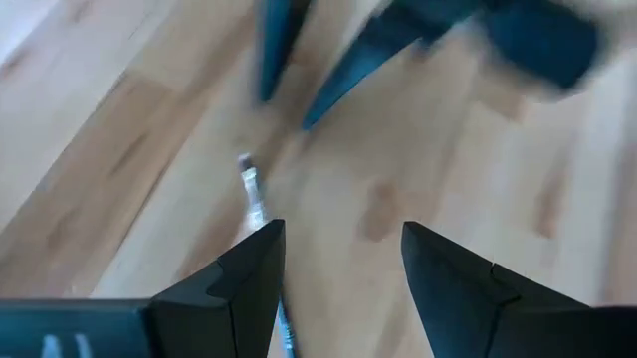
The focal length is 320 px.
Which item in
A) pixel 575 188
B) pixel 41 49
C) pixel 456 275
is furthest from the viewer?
pixel 575 188

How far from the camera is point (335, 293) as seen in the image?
0.167 m

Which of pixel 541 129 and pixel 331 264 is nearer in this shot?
pixel 331 264

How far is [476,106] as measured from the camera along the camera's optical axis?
21.4cm

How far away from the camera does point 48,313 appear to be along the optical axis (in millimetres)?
33

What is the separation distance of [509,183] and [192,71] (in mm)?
203

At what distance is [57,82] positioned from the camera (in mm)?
155

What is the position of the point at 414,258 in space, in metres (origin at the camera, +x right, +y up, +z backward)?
(0.028, -0.022, -0.095)

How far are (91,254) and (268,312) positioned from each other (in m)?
0.110

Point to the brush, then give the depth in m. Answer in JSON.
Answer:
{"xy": [253, 194], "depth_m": 0.167}

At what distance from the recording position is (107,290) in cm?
14.3

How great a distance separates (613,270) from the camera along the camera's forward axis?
0.702ft

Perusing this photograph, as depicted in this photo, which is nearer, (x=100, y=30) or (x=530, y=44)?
(x=530, y=44)

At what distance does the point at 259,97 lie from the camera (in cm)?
17.8

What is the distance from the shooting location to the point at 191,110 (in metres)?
0.168

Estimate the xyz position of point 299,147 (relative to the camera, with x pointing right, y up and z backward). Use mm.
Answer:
(-12, 19, -178)

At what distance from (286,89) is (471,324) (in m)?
0.151
